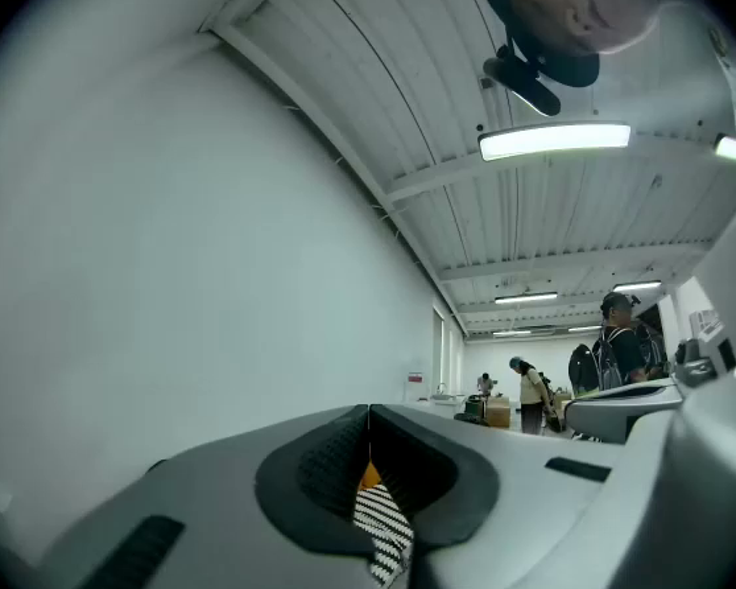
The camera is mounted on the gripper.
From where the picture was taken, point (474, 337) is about 4.5 m away.
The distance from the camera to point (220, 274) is 0.7 m.
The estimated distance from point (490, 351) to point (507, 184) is 4.0 m.
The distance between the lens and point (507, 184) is 1.5 m.
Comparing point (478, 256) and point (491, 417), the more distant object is point (491, 417).
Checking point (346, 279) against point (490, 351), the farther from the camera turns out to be point (490, 351).
